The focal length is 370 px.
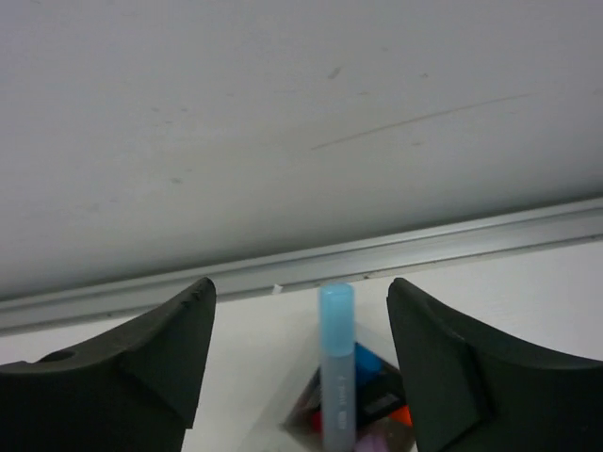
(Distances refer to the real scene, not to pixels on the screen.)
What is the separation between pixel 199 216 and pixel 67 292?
26.8cm

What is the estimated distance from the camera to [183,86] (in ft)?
0.824

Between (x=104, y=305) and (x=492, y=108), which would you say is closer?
(x=492, y=108)

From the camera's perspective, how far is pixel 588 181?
38.6 cm

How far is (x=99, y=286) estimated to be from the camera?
0.503 m

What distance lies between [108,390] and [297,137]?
0.850ft

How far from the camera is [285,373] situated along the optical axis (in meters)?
0.379

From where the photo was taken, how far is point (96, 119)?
0.271 meters

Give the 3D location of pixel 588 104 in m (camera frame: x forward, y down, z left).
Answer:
(0.292, -0.099, -0.225)

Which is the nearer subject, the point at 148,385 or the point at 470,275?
the point at 148,385

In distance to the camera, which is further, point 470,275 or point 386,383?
point 470,275

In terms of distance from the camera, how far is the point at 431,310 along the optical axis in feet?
0.343

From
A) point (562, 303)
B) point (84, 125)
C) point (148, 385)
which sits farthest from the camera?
point (562, 303)

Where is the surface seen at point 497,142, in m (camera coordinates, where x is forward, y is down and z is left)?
(0.326, -0.076, -0.169)

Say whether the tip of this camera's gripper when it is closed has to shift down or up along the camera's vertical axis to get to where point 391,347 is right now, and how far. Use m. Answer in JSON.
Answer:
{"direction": "down", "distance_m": 0.056}

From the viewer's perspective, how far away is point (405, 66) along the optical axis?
25.0 cm

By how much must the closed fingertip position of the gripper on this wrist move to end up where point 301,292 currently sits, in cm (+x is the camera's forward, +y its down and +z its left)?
(26.3, 4.7, 0.3)

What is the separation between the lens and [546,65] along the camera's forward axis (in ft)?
0.845

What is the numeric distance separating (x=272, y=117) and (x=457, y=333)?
23.2 centimetres

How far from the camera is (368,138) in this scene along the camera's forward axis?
311 mm

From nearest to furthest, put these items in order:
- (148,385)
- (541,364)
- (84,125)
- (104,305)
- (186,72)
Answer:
(541,364), (148,385), (186,72), (84,125), (104,305)

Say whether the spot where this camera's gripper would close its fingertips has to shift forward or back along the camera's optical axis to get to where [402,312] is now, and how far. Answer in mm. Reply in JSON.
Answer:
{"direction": "back", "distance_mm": 22}

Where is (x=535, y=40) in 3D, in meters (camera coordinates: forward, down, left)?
(0.239, -0.123, -0.150)

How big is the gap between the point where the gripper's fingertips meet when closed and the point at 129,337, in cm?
7.4

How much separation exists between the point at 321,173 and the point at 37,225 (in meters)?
0.310

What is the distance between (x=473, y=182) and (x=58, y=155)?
15.01 inches

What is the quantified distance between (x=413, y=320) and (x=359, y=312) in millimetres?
281
